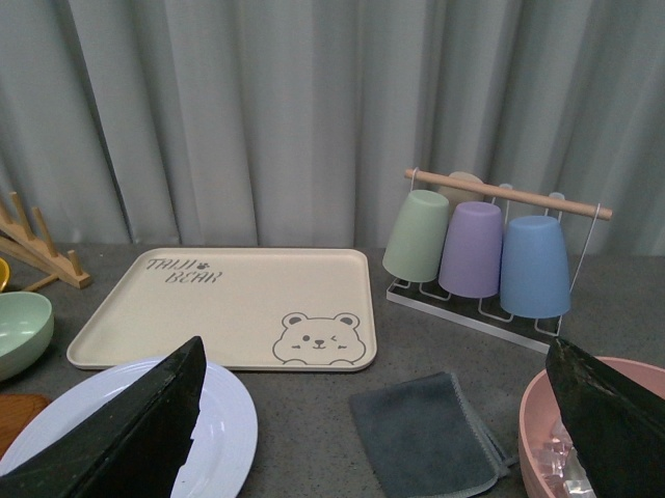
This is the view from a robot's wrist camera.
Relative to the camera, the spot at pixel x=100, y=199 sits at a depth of 713 mm.
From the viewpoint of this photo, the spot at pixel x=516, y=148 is 684 mm away.
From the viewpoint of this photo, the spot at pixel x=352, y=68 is 611 mm away.
